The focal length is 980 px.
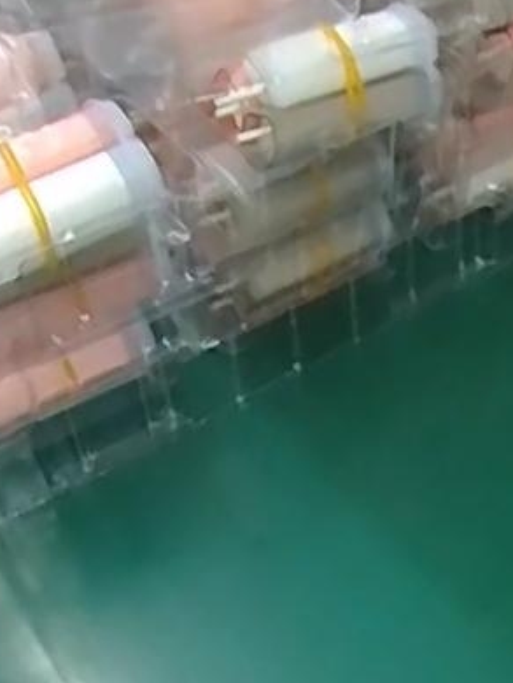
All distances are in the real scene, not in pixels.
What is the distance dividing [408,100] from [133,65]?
0.287 ft

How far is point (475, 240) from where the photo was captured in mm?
376

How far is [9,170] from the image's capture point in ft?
0.818

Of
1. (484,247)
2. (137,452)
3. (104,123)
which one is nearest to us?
(104,123)

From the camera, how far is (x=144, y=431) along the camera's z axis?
0.322 m

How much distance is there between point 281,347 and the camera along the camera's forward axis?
33.8 centimetres

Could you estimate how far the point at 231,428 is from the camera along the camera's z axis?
1.091 ft

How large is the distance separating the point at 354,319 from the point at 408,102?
0.253 ft

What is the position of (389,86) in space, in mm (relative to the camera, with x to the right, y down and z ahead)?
(41, -79, 305)

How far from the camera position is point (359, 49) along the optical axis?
287 mm

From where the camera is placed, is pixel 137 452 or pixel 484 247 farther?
pixel 484 247

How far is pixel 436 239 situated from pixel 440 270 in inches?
0.59

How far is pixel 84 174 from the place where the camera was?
0.260m

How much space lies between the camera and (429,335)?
0.359m

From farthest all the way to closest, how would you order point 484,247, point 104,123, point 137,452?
point 484,247, point 137,452, point 104,123

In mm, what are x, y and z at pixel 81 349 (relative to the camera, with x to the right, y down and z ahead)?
(-53, 3, 301)

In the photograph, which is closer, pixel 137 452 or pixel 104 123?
pixel 104 123

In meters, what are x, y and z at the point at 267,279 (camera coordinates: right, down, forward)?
(0.004, -0.021, 0.339)

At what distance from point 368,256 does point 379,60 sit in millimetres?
88

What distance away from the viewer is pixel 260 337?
1.100ft

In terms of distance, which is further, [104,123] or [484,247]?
[484,247]

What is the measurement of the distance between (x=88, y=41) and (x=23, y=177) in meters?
0.069

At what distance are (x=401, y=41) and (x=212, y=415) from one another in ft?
0.437
